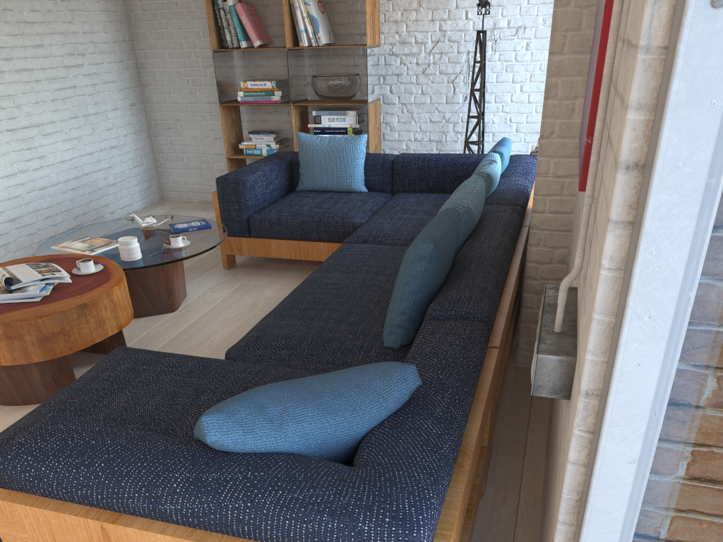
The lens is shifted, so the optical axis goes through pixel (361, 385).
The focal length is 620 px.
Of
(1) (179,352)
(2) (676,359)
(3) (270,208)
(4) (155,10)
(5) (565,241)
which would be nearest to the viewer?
(2) (676,359)

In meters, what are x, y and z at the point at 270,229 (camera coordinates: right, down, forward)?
(-0.61, -1.04, 4.08)

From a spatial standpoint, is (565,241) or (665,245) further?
(565,241)

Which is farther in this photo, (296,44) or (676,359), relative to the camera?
(296,44)

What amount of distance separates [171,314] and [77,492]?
2.48 metres

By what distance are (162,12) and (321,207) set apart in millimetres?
2821

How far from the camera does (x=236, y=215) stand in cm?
410

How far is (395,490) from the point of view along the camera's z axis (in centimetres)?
123

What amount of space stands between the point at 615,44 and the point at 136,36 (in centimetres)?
572

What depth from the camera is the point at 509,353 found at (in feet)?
9.18

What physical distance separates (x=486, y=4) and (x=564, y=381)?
4.09m

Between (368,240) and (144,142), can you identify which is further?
(144,142)

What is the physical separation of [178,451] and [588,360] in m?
0.88

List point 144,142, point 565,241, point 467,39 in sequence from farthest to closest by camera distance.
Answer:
point 144,142, point 467,39, point 565,241

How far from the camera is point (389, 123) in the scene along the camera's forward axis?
5.27m

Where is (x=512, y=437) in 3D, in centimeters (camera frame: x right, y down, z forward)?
(61, 21, 248)

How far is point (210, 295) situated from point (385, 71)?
2.59 m

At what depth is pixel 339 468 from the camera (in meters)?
1.31

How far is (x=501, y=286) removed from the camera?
2.30 metres

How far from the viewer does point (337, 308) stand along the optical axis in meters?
2.58

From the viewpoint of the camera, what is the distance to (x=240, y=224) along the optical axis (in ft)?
13.5

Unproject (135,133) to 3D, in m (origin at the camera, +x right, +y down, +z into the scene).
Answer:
(-2.11, -2.35, 5.74)

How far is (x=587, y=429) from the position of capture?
3.56ft
